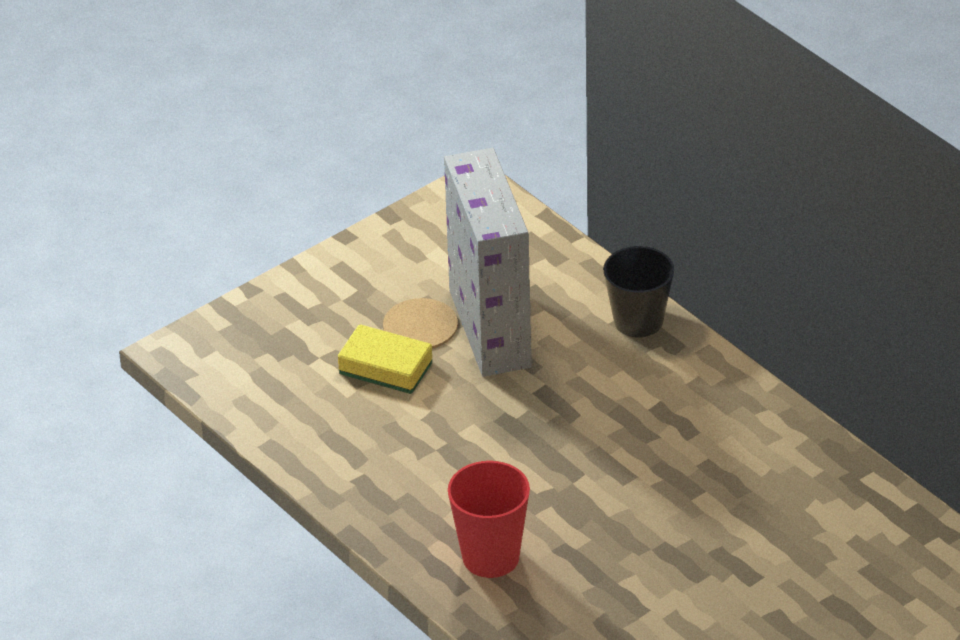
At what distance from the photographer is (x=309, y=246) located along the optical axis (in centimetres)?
555.7

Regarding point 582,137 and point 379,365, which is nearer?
point 379,365

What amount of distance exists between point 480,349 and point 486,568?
0.325 meters

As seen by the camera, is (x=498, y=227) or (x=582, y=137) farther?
(x=582, y=137)

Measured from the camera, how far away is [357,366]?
4.301 m

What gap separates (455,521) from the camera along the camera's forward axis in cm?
403.9

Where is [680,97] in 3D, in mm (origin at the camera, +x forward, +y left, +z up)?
(4537, -239, 265)

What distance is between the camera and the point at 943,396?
14.370 ft

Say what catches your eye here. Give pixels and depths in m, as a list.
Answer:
- cup (638, 289): 4.384 m

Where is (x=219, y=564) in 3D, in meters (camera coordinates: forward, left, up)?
(5.073, 0.347, -0.326)

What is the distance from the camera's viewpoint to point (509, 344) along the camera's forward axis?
14.077 feet

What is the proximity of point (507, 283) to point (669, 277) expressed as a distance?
20.2 cm

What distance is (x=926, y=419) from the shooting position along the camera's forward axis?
4.429 metres

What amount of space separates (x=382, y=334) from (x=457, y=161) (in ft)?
0.713

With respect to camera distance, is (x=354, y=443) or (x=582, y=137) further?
(x=582, y=137)

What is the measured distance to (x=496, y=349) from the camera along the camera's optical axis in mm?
4291

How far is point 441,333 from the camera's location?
4365mm

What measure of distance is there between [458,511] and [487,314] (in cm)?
32.0
